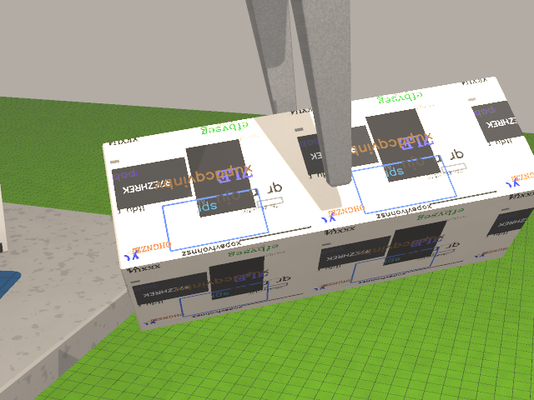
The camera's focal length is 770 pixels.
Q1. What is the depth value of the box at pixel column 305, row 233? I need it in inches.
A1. 13.8 inches

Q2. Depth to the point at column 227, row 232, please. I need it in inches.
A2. 13.7 inches

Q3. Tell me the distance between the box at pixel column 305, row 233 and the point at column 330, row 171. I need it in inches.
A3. 1.3 inches

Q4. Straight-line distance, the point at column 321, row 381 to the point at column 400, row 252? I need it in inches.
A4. 65.2 inches

